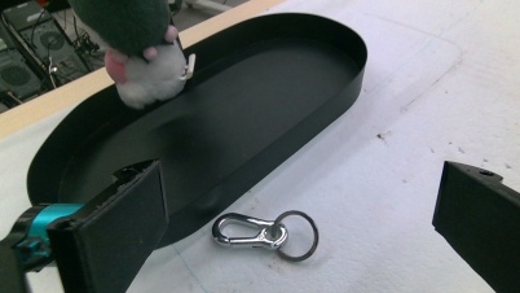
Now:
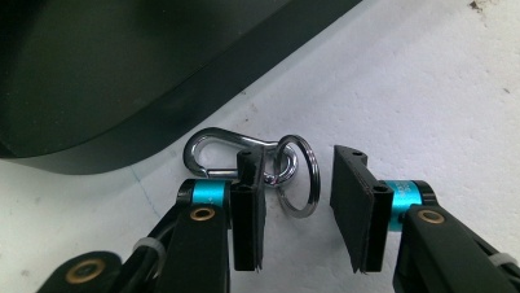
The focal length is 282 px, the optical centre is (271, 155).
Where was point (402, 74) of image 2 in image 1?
[346, 175]
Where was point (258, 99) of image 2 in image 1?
[259, 194]
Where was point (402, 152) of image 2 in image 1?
[352, 221]
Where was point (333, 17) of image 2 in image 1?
[301, 145]
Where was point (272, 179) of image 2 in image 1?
[271, 243]
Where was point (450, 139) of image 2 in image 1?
[379, 211]
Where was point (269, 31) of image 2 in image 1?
[266, 155]
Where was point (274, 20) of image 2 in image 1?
[269, 149]
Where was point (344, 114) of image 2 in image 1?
[314, 201]
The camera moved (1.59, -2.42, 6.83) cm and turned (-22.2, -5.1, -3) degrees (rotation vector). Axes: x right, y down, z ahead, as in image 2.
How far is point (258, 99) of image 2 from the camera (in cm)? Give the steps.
Match in image 1: (259, 194)
Lens distortion: small
With the camera's turn undone = (259, 194) rotated by (22.2, 5.1, 3) degrees = (285, 83)
Shift in x = 285 - 258 = 27 px
Pixels from centre = 285 - 271 = 14 px
Depth = (focal length × move right - pixels from centre × move ahead) / shift = (282 × 1.59 - 14 × 6.83) / 27 = (448.38 - 95.62) / 27 = 352.76 / 27 = 13.1 cm
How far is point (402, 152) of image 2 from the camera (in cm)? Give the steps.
Match in image 1: (352, 221)
Lens distortion: small
With the camera's turn undone = (352, 221) rotated by (22.2, 5.1, 3) degrees = (378, 115)
Shift in y = 115 - 152 = -37 px
Pixels from centre = 115 - 155 = -40 px
Depth = (focal length × move down - pixels from centre × move ahead) / shift = (282 × (-2.42) - (-40) × 6.83) / (-37) = (-682.44 - (-273.2)) / (-37) = -409.24 / (-37) = 11.1 cm
